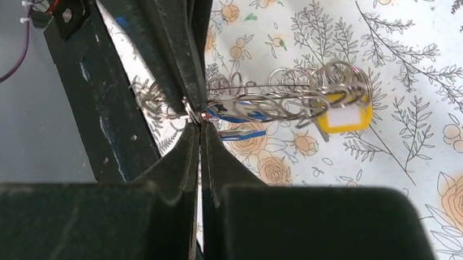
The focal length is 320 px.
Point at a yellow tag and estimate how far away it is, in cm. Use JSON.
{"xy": [353, 117], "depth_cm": 24.1}
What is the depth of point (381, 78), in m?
0.23
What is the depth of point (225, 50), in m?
0.31
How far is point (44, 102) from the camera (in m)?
0.51
